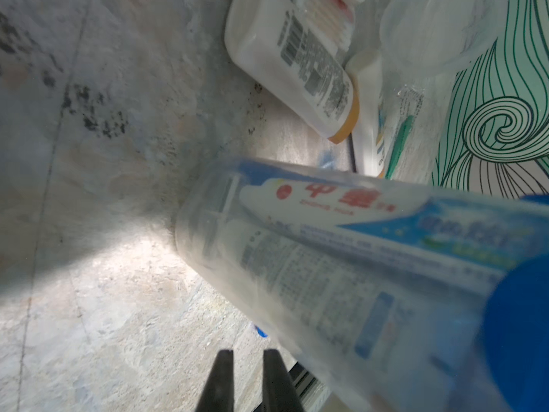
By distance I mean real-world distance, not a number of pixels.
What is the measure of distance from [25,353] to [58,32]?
113mm

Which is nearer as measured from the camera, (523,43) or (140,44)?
(140,44)

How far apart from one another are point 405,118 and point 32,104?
0.309 meters

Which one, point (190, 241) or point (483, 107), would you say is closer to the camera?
point (190, 241)

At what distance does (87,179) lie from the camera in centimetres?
9.4

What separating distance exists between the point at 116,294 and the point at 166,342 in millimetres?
48

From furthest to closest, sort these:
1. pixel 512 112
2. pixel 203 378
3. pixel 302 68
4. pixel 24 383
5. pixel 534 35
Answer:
1. pixel 512 112
2. pixel 534 35
3. pixel 203 378
4. pixel 302 68
5. pixel 24 383

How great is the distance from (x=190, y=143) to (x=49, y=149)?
5.7 centimetres

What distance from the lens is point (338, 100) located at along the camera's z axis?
17.4 centimetres

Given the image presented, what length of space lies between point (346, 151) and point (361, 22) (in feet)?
0.315

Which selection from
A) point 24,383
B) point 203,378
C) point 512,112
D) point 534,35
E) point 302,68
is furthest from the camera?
point 512,112

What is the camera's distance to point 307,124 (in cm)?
19.5

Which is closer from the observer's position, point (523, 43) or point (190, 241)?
point (190, 241)

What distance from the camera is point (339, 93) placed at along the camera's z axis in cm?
17.3

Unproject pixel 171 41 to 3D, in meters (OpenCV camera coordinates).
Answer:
(-0.044, -0.065, 0.107)

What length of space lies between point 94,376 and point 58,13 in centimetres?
14.2

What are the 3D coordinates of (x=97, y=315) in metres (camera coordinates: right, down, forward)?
(-0.081, 0.047, 0.109)

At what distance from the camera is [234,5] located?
122mm

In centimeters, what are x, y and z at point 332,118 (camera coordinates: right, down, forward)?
(3.8, -5.4, 17.9)

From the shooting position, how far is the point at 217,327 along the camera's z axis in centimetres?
17.3

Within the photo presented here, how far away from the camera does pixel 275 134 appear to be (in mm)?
171

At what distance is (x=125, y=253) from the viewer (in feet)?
0.366

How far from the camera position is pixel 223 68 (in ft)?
0.424
